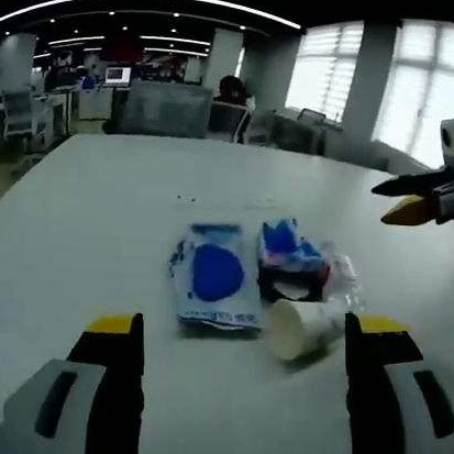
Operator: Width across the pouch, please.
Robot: 123 mm
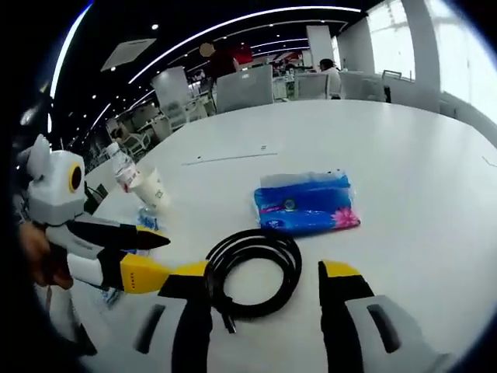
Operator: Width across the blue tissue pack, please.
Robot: 80 mm
